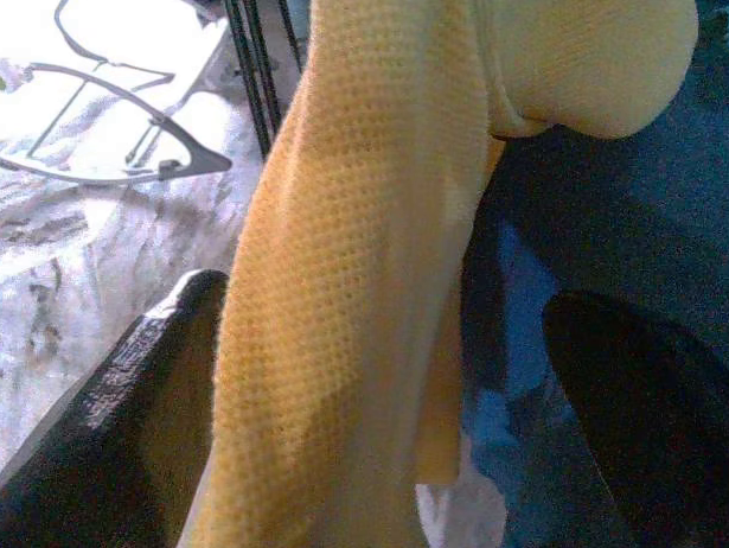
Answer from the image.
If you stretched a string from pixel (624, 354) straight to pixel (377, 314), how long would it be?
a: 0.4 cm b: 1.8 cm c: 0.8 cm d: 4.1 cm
d
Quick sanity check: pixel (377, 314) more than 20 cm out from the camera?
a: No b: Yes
a
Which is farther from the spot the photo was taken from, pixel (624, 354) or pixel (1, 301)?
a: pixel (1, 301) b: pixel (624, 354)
a
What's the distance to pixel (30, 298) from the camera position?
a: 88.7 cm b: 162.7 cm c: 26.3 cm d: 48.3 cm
a
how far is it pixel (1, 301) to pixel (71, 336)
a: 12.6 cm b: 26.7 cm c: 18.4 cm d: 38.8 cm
c
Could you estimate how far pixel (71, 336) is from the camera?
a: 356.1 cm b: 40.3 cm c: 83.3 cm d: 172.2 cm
c
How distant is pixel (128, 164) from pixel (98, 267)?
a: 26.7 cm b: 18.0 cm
a
